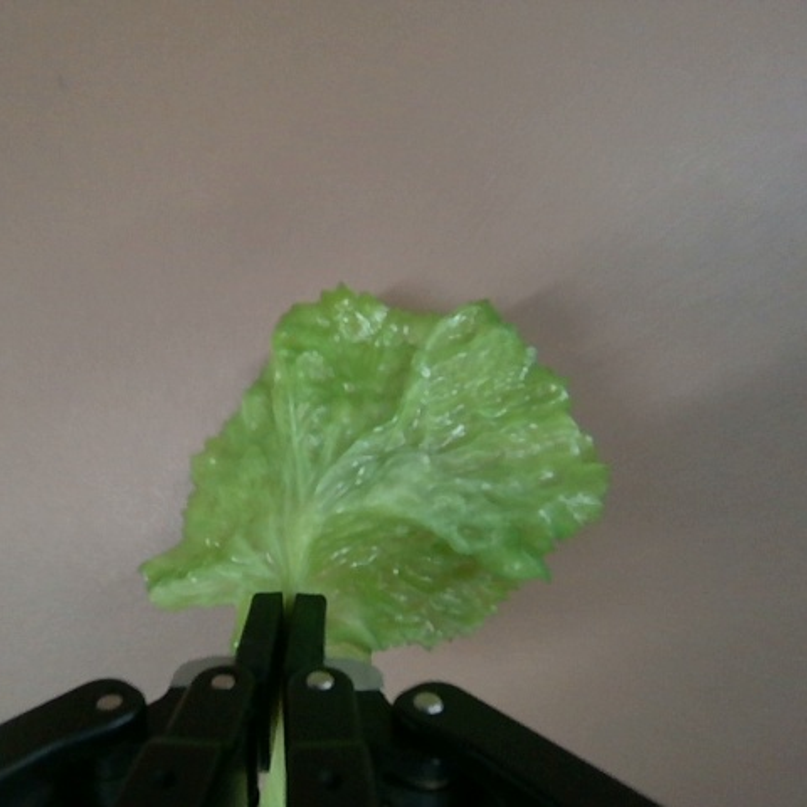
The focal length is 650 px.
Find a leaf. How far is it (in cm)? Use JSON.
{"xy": [397, 479], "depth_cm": 17.3}
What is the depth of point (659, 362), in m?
0.230
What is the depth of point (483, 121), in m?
0.238
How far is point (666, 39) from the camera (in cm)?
22.7
